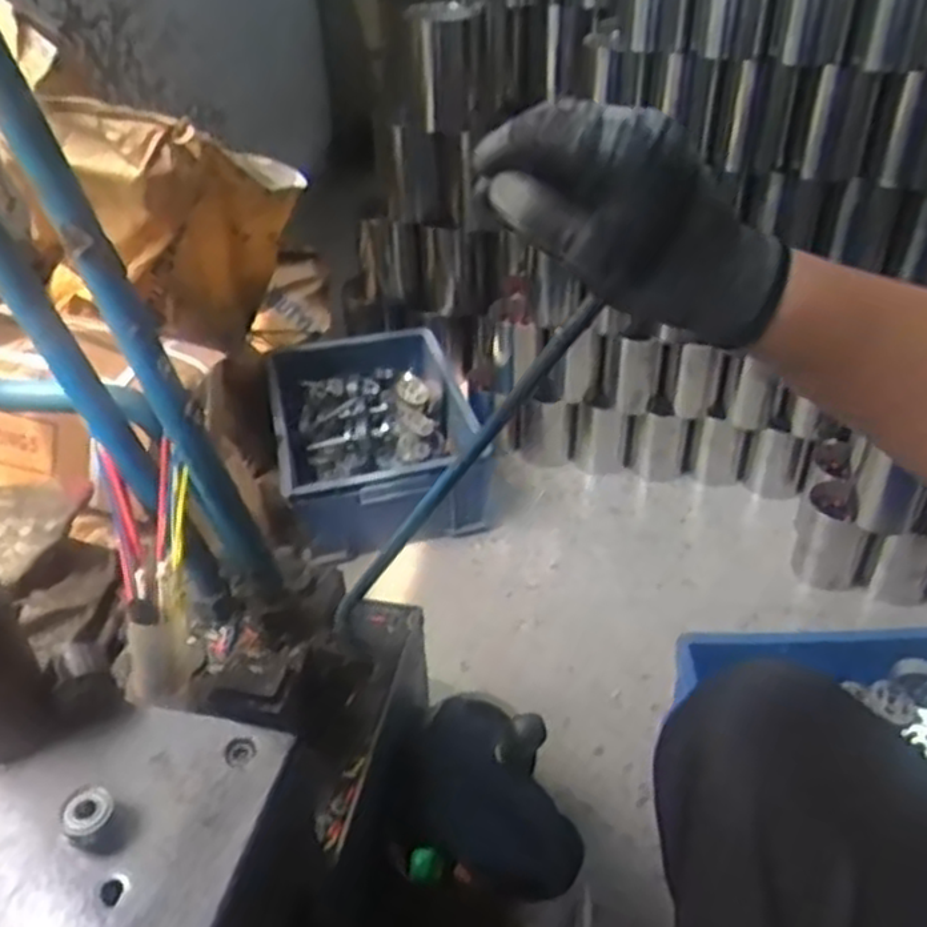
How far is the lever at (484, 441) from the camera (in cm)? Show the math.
Endpoints: (596, 300), (335, 622)
Actual size ≈ 27.9 cm
Size in pixels = √((596 - 335)² + (622 - 300)²) = 414 px
Focal length ≈ 900 px
Depth = focal length · actual size / size in pixels = 900 · 27.9 / 414 = 60.7 cm
